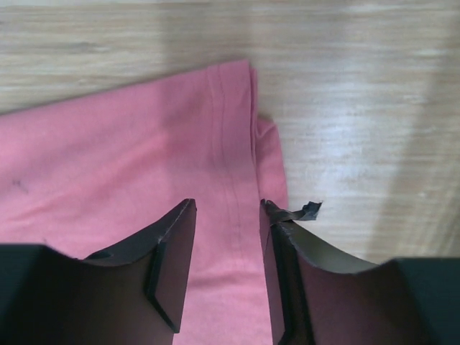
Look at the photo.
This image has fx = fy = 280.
1. Say how far the tool tip is from the red cloth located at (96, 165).
A. 0.089 m
B. 0.054 m
C. 0.033 m
A. 0.089 m
